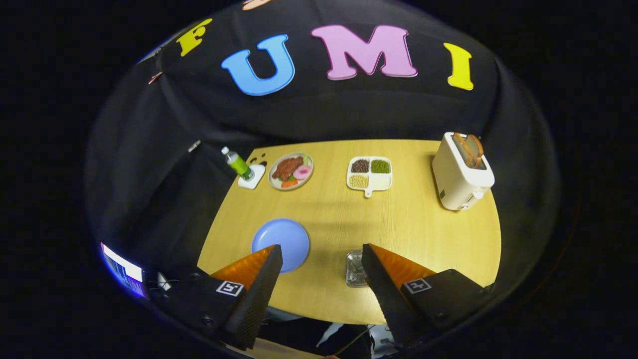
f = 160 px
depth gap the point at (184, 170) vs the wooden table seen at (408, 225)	32.7 centimeters
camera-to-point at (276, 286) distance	38.1 centimeters
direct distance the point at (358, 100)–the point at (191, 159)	102.0 centimeters
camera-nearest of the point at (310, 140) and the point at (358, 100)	the point at (358, 100)
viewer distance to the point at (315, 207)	54.0 centimeters
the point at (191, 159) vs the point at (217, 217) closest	the point at (217, 217)
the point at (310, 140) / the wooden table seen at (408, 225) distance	64.0 centimeters
